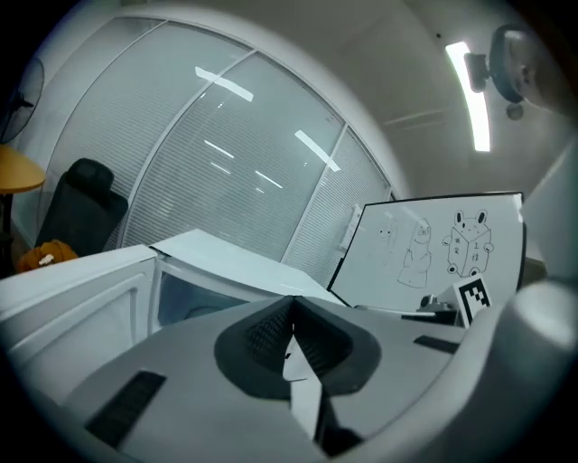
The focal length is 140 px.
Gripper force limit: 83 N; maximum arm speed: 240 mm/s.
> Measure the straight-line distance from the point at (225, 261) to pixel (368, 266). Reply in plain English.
I'd say 945 mm.
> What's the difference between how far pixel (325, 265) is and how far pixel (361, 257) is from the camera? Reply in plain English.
205 mm behind.
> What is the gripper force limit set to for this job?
83 N
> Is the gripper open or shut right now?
The gripper looks closed, or nearly so.
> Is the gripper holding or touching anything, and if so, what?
It seems to be touching a thin, pale, pointed piece between its dark fingers, though I can't tell what it is.
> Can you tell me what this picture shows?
A fisheye view from a robot's gripper shows a room with a white cabinet or appliance, a whiteboard with cartoon drawings, glass panels with blinds, and a black chair.
